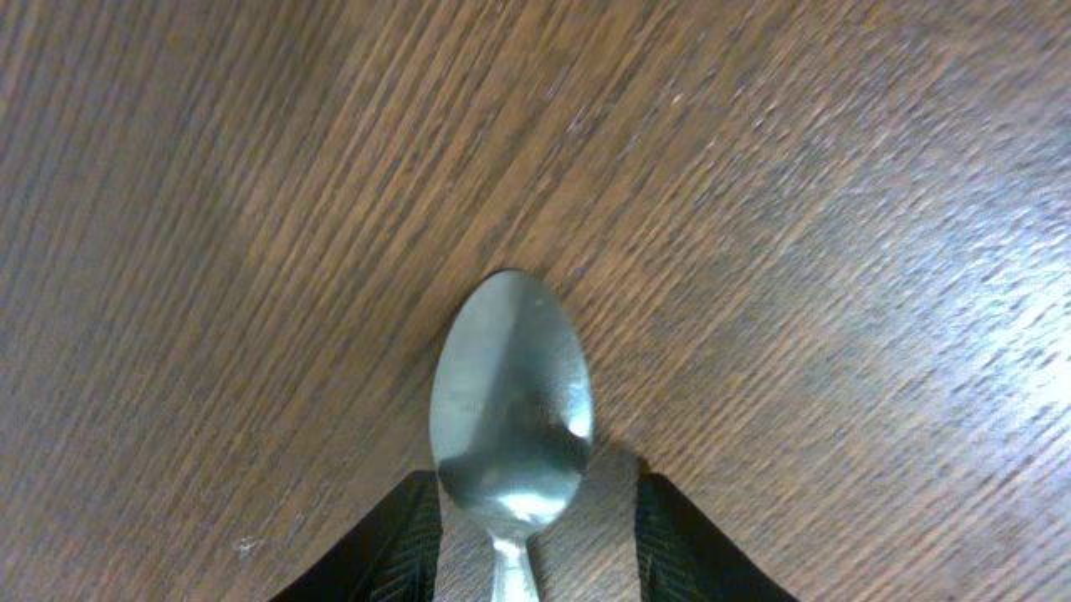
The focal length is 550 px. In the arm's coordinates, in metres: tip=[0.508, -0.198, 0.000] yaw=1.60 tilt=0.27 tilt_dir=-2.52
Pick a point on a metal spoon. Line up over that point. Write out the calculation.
Metal spoon: pixel (511, 390)
Going straight down, the gripper lands at: (529, 497)
Offset right in the picture ≈ -0.003 m
Offset up in the picture ≈ 0.019 m
Picture right, in the arm's axes = (cos(yaw), sin(yaw)) = (cos(1.60), sin(1.60)) = (-0.029, 1.000)
Picture up, in the arm's axes = (-sin(yaw), cos(yaw)) = (-1.000, -0.029)
Move = offset right × picture right + offset up × picture up = -0.003 × (-0.029, 1.000) + 0.019 × (-1.000, -0.029) = (-0.019, -0.004) m
Target = tip + move = (0.508, -0.198) + (-0.019, -0.004) = (0.489, -0.202) m
Distance to move = √((-0.019)² + (-0.004)²) = 0.019 m
Lined up before moving (within 0.02 m)? 0.019 < 0.02, so yes
